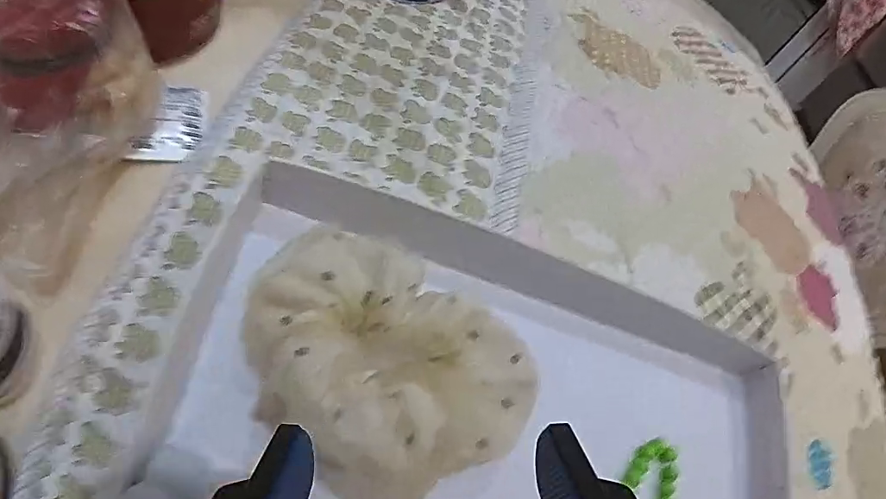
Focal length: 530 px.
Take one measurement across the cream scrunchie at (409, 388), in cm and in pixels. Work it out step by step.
Real size ≈ 12.2 cm
Edges: (298, 237), (465, 467)
Size in the image = sqrt((465 - 298)^2 + (467 - 237)^2) = 284 px
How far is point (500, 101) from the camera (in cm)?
35.9
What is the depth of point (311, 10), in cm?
34.4
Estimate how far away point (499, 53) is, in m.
0.387
